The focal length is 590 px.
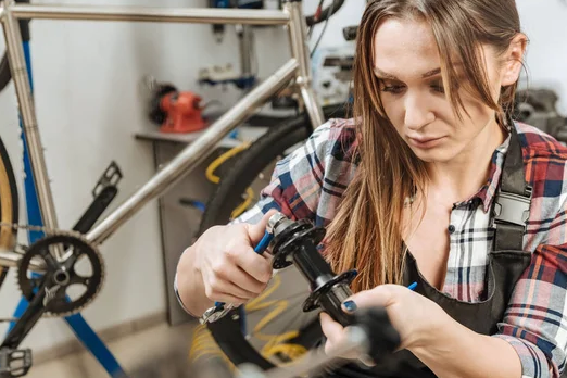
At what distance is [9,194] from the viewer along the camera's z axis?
1214 mm

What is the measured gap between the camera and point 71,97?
1.65m

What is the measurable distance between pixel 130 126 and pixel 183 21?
66cm

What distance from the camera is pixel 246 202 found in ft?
4.34

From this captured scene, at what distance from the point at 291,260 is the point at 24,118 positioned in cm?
90

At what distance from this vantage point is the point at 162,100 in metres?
1.75

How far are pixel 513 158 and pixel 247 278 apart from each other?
392 millimetres

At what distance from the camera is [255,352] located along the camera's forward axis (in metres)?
1.26

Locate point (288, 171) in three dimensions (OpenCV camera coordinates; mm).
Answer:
(7, -25, 832)

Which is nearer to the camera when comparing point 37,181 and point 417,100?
point 417,100

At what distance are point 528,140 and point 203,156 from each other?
2.24ft

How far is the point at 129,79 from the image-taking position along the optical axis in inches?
69.4

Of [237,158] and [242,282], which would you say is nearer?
[242,282]

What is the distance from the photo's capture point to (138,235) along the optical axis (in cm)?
184

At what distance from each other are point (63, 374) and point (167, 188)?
49 centimetres

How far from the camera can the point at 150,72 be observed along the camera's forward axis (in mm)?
1798

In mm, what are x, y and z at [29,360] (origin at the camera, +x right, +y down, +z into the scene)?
(-499, 337, 1166)

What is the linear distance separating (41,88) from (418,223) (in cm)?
121

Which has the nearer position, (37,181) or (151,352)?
(151,352)

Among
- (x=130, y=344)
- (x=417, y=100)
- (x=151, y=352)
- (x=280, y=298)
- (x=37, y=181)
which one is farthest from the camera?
(x=280, y=298)

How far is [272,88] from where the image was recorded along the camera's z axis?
1243 millimetres

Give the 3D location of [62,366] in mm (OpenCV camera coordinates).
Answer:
(-552, 443, 1478)

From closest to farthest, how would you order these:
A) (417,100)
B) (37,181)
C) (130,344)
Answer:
(417,100) < (130,344) < (37,181)
